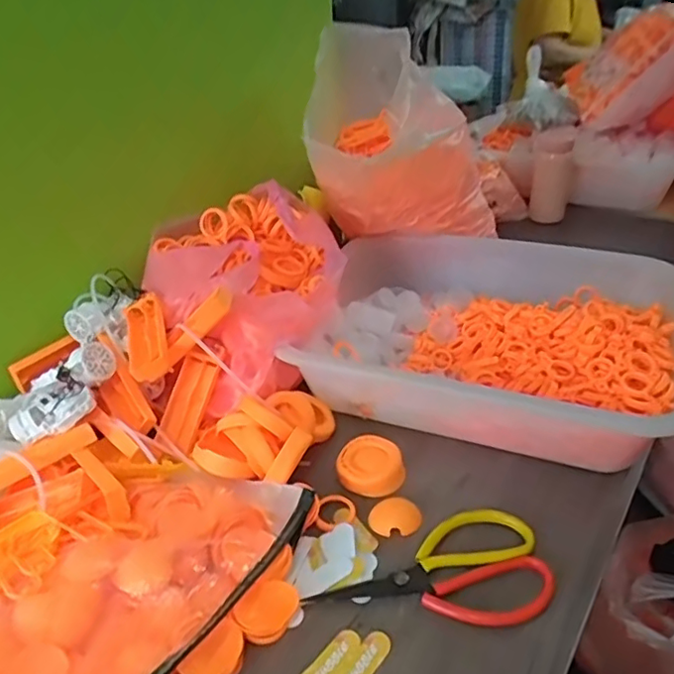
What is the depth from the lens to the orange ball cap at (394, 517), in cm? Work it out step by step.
Edges: (367, 517), (422, 517)
Physical size parallel to the image plane ≈ 4.5 cm
Apparent size = 422 - 367 = 55 px
Focal length ≈ 580 px
Distance = focal length · physical size / apparent size = 580 · 4.5 / 55 = 47.5 cm
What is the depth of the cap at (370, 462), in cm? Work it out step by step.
Edges: (335, 466), (404, 466)
Physical size parallel to the image plane ≈ 6.2 cm
Apparent size = 404 - 335 = 69 px
Distance = focal length · physical size / apparent size = 580 · 6.2 / 69 = 52.1 cm
